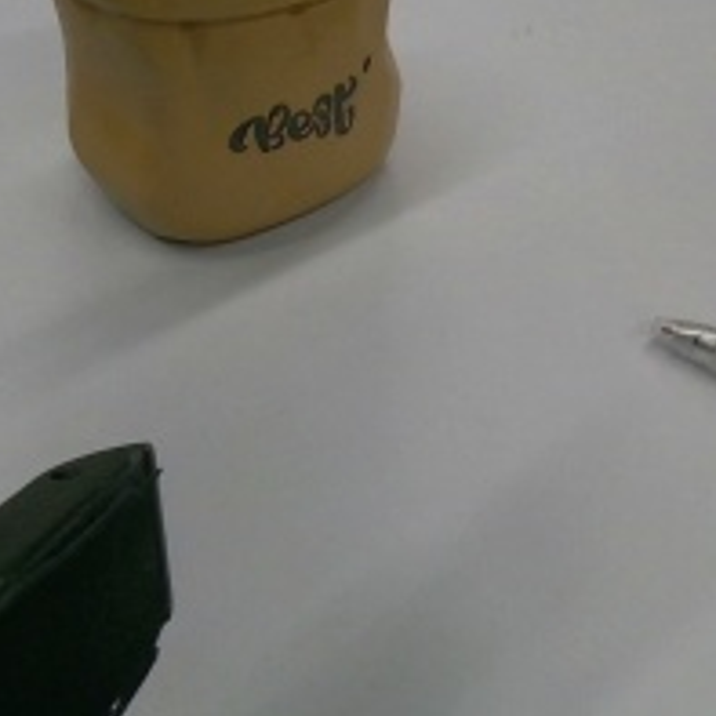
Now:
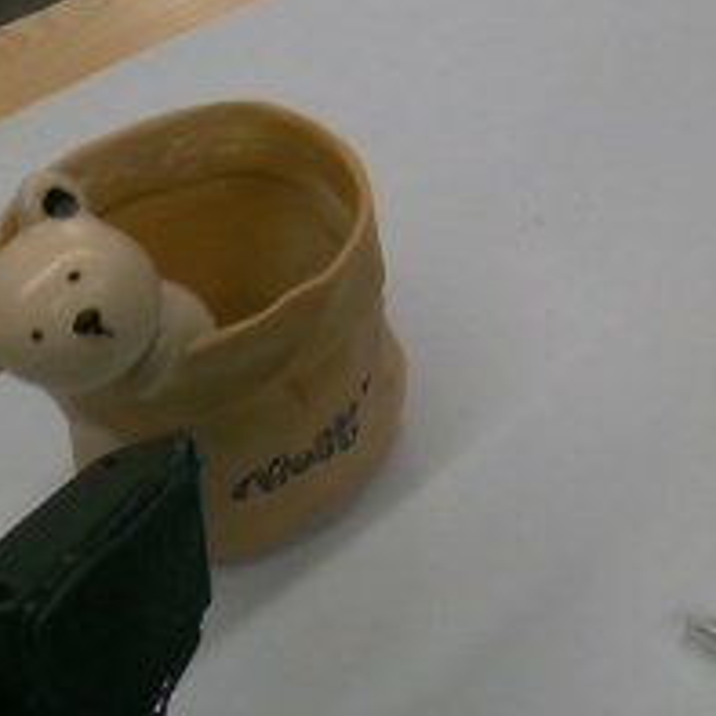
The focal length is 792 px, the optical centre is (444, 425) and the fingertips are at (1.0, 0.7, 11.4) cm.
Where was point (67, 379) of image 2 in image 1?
out of view
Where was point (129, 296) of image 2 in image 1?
out of view
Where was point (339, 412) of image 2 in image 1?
[340, 82]
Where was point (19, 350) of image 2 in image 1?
out of view
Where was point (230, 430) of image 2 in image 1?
[235, 52]
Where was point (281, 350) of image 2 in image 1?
out of view
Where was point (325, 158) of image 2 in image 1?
out of view
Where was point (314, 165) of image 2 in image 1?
out of view
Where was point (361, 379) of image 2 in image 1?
[363, 55]
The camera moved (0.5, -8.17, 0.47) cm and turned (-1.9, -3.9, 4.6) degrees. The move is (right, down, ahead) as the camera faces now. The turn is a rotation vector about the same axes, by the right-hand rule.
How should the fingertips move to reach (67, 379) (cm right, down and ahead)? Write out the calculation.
Match in image 1: out of view, so can't triangulate
Depth by eye ≈ 12.5 cm
Right of the camera = (x − centre x) × depth ÷ focal length = (67 − 444) × 12.5 ÷ 792 = -6.0 cm
Down from the camera = (y − centre y) × depth ÷ focal length = (379 − 425) × 12.5 ÷ 792 = -0.7 cm
Offset = (right, down, depth) − fingertips = (-6.0, -0.7, 12.5) − (1.0, 0.7, 11.4) = (-7.0, -1.4, 1.1) cm
Would closing now pinch that exact spot? no
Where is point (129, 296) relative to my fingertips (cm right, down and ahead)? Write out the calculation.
Match in image 1: out of view, so can't triangulate
Depth by eye ≈ 12.4 cm
Right of the camera = (x − centre x) × depth ÷ focal length = (129 − 444) × 12.4 ÷ 792 = -4.9 cm
Down from the camera = (y − centre y) × depth ÷ focal length = (296 − 425) × 12.4 ÷ 792 = -2.0 cm
Offset = (right, down, depth) − fingertips = (-4.9, -2.0, 12.4) − (1.0, 0.7, 11.4) = (-5.9, -2.7, 1.0) cm
Would closing now pinch that exact spot? no
